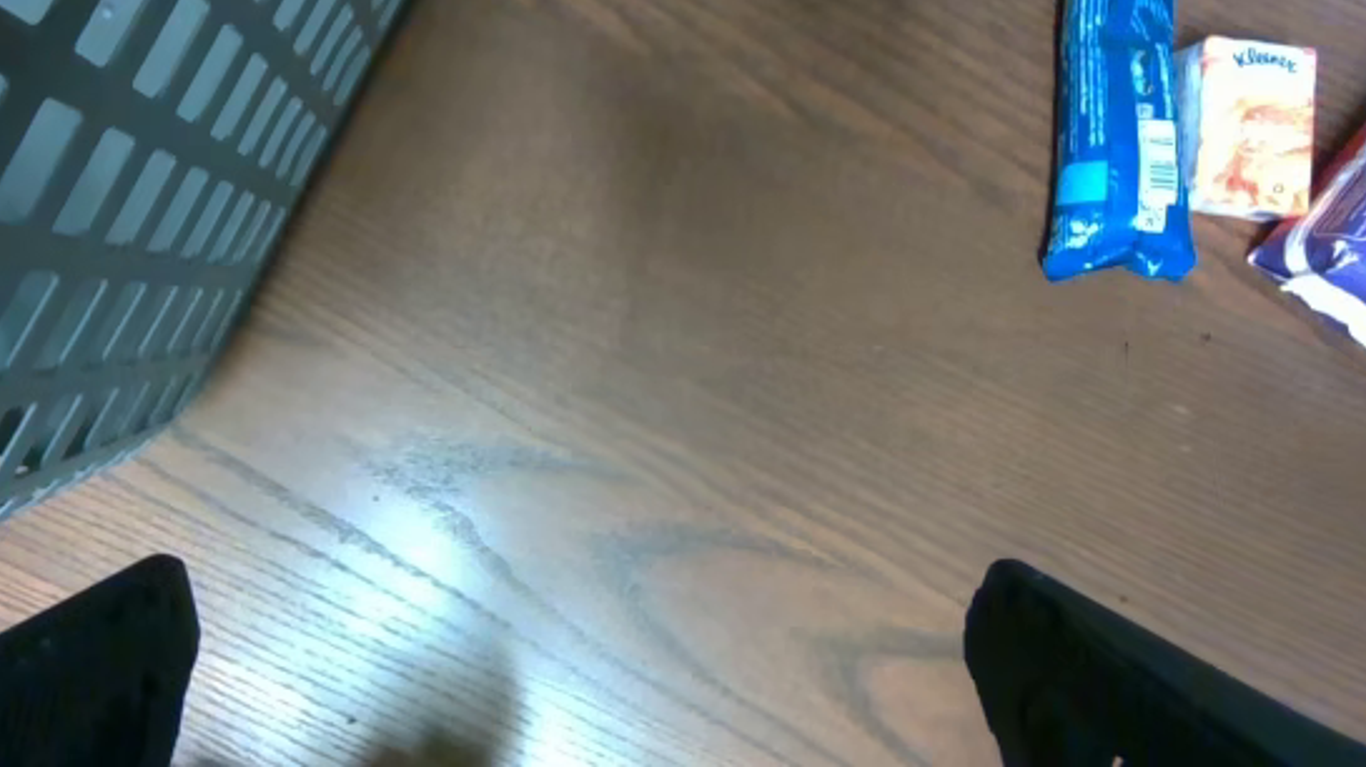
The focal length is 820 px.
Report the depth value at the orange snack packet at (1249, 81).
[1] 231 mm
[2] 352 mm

[2] 352 mm

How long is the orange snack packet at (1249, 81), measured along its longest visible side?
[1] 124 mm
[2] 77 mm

[2] 77 mm

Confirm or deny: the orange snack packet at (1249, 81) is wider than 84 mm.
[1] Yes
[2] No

[2] No

